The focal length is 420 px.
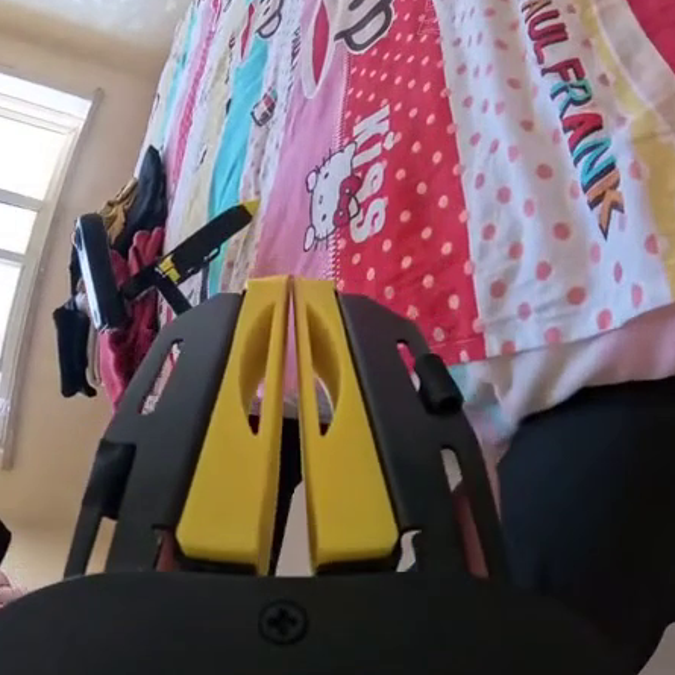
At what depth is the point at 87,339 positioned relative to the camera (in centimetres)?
94.6

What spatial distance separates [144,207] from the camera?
90.5cm

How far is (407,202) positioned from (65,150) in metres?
2.313

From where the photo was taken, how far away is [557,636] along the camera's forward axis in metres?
0.047

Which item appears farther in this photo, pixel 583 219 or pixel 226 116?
pixel 226 116

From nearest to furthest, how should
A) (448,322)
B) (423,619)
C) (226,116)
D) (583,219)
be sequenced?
(423,619), (583,219), (448,322), (226,116)

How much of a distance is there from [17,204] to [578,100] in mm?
2340

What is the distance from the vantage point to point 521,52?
0.198m

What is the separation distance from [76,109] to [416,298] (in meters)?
2.382

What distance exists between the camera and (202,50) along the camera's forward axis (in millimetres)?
1058

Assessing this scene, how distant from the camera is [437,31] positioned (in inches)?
10.48

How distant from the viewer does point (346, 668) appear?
44 mm

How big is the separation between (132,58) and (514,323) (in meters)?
2.487

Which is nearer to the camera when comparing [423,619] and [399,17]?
[423,619]

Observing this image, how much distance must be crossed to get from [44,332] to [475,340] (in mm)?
1969

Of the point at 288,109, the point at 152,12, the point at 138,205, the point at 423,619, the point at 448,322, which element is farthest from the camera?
the point at 152,12

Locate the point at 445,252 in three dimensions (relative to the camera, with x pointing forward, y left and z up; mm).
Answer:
(240, -63, 48)

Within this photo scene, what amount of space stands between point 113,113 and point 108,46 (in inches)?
15.27

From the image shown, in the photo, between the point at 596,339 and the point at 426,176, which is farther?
the point at 426,176

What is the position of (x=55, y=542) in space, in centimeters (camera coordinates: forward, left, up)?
(154.7, 124.4, -97.0)

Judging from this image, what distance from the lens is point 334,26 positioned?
404 millimetres

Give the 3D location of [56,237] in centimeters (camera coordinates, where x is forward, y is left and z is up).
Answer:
(165.5, 129.7, 44.8)

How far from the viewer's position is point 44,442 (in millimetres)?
1602
